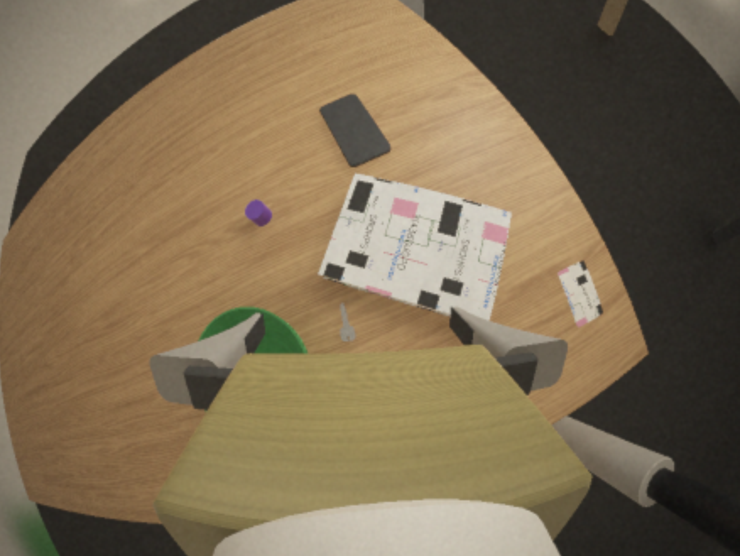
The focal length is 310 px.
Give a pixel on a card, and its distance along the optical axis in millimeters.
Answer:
(580, 293), 385 millimeters

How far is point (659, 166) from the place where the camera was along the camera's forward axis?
1274mm

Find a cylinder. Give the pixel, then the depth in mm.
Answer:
[257, 213], 440 mm

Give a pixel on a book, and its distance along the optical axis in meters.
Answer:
[418, 247], 0.402 meters

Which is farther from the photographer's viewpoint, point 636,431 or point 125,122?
point 636,431

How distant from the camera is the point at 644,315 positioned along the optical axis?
1.148 m

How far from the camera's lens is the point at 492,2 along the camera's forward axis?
1.704 metres

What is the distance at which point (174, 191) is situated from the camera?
20.29 inches

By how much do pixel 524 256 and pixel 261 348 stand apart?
0.401m

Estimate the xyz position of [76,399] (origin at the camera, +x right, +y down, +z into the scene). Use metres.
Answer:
(-0.673, 0.297, 0.454)

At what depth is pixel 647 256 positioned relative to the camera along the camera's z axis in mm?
1200

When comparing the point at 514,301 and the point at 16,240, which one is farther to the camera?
the point at 16,240

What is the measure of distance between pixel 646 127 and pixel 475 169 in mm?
2094

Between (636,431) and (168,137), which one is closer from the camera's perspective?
(168,137)

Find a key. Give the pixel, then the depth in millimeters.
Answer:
(347,327), 416 millimeters

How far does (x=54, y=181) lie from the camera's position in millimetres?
638

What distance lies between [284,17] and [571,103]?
5.678ft

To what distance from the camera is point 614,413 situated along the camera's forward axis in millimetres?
1081

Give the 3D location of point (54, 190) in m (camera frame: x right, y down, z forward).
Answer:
(-1.053, -0.288, 0.626)

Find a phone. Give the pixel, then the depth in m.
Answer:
[355,130], 0.476 m

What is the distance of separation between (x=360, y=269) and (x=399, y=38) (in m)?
0.524

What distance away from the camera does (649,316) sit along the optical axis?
3.743 feet
